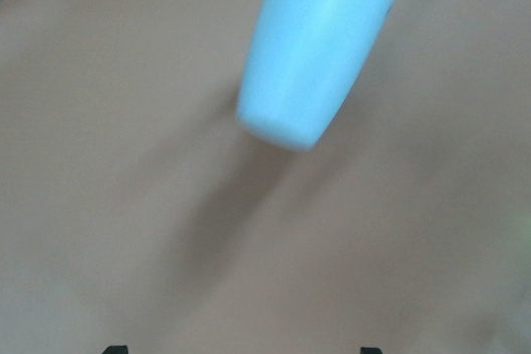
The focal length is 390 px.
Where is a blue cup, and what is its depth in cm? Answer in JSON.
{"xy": [318, 22], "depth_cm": 27.0}
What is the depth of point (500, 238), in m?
0.689
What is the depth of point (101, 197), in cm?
56.5
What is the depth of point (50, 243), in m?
0.549
